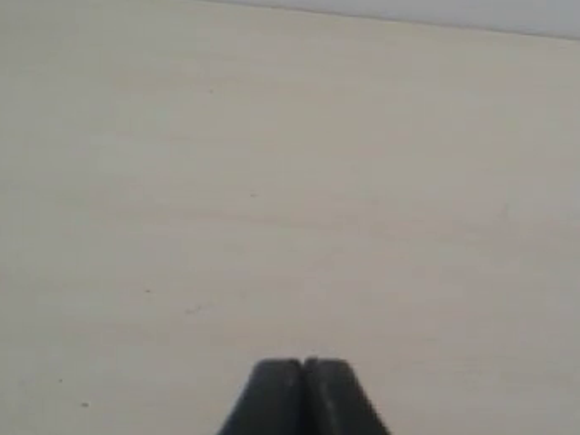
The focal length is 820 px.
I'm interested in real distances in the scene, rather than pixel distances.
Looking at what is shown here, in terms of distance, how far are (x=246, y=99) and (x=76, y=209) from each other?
6.14 inches

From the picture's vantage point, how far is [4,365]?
342mm

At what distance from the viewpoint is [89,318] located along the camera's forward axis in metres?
0.367

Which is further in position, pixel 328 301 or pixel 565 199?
pixel 565 199

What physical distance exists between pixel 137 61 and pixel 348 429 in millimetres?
503

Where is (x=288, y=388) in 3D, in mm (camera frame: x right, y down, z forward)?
(0, 22, 105)

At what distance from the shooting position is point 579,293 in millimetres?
415

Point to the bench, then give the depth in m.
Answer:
[21,172], 0.450 m

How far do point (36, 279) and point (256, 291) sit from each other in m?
0.101

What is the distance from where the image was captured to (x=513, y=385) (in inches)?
14.14

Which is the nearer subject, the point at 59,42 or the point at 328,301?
the point at 328,301

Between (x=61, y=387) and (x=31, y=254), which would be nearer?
(x=61, y=387)

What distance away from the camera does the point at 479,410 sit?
34.6 centimetres

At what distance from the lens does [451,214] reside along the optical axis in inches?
18.04

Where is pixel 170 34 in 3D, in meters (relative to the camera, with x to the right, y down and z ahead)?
(-0.088, -0.135, 0.606)

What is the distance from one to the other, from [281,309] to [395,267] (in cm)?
6.8

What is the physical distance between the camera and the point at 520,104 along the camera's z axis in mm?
571

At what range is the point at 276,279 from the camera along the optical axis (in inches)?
15.74
